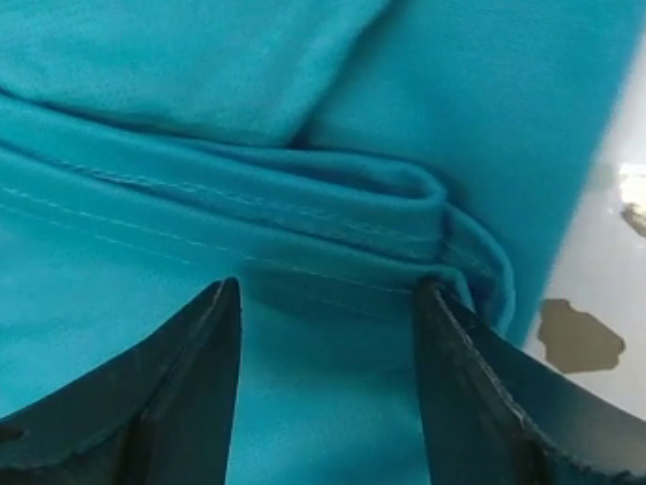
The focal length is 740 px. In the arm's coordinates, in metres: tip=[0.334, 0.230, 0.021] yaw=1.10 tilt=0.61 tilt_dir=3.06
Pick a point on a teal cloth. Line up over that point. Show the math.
Teal cloth: at (94, 34)
Going straight down, the gripper lands at: (325, 299)
Offset right in the image ≈ -0.040 m
Offset up in the image ≈ 0.052 m
Image right, in the arm's axes = (cos(yaw), sin(yaw)) = (cos(1.10), sin(1.10)) = (0.454, 0.891)
Image up, in the arm's axes = (-sin(yaw), cos(yaw)) = (-0.891, 0.454)
Move = offset right × image right + offset up × image up = -0.040 × (0.454, 0.891) + 0.052 × (-0.891, 0.454) = (-0.064, -0.012) m
New position = tip + move = (0.334, 0.230) + (-0.064, -0.012) = (0.270, 0.218) m
Distance to move = √((-0.064)² + (-0.012)²) = 0.065 m
Lined up to begin with (within 0.02 m)? 0.065 ≥ 0.02, so no
